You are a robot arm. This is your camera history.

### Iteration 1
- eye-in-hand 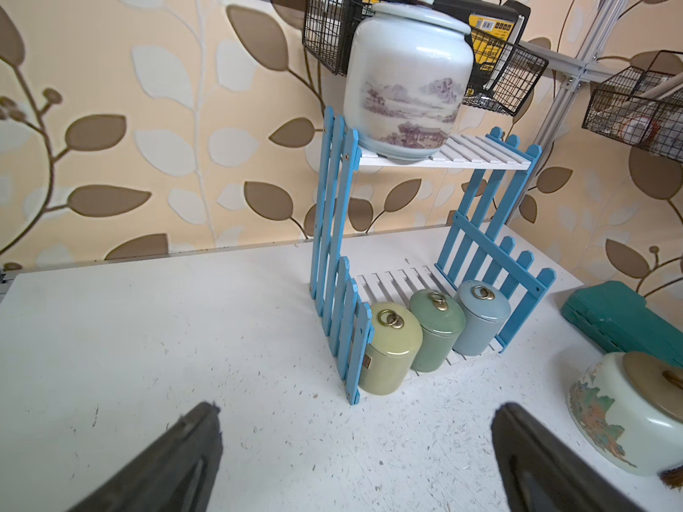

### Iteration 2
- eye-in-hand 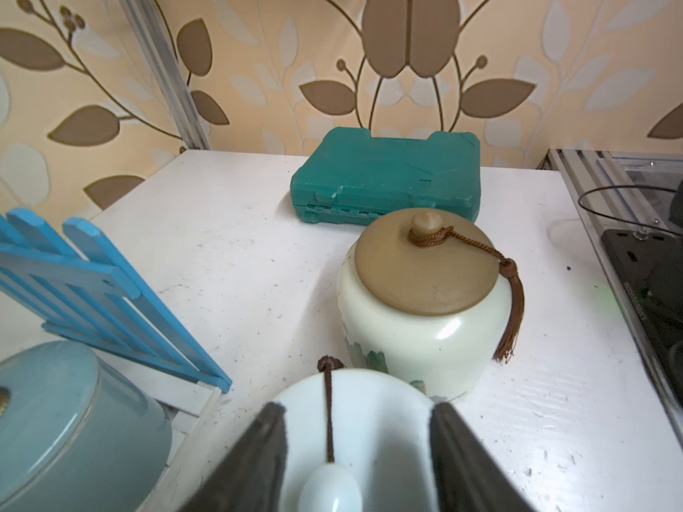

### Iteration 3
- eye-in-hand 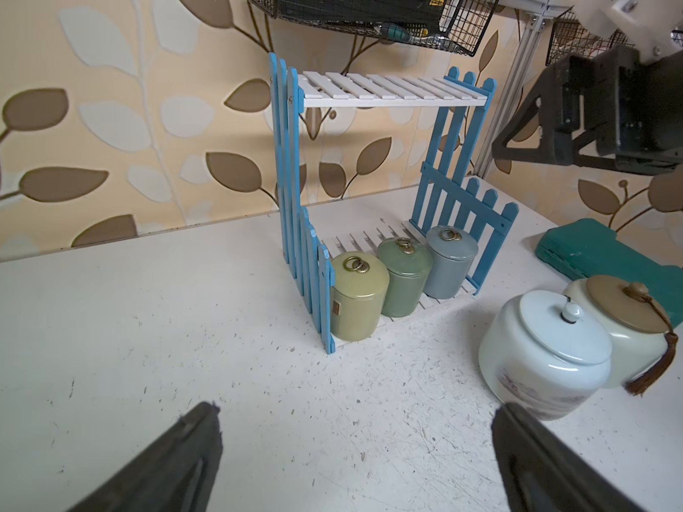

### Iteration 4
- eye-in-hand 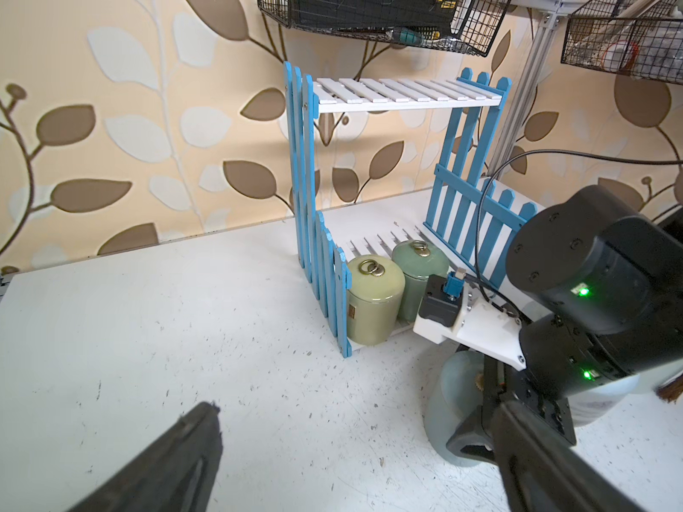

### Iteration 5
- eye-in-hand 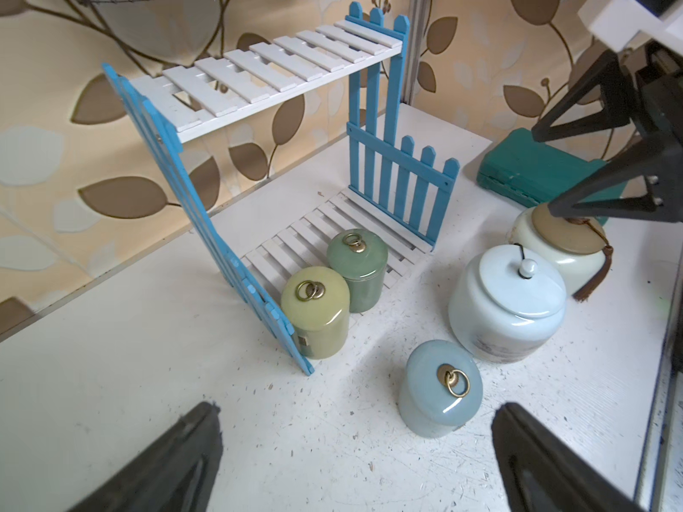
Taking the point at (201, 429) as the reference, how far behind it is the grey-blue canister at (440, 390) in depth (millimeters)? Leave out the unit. 188
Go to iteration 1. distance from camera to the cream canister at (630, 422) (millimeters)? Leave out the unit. 339
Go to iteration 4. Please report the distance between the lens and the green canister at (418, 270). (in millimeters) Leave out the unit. 369
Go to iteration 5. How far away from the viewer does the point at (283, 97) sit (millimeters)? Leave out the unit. 265
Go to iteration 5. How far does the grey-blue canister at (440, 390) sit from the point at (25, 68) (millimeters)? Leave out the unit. 556
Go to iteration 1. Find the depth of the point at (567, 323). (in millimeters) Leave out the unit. 563
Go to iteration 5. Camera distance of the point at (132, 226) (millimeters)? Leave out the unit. 506
